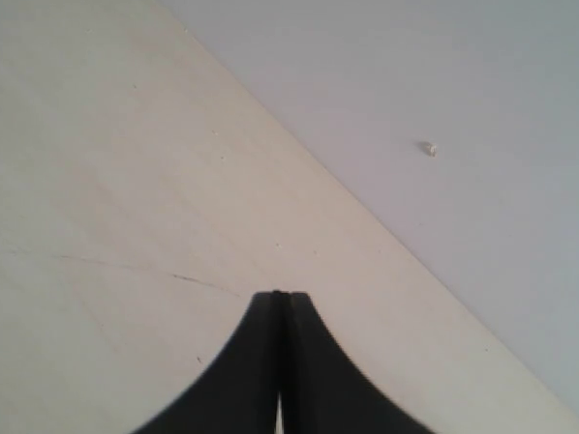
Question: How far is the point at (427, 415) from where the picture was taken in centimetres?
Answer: about 48 cm

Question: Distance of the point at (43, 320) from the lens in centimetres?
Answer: about 27 cm

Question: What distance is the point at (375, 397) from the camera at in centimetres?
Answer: about 7 cm

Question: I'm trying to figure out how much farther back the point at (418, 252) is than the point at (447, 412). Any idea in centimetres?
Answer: about 19 cm

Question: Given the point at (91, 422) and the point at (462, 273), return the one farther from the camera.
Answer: the point at (462, 273)

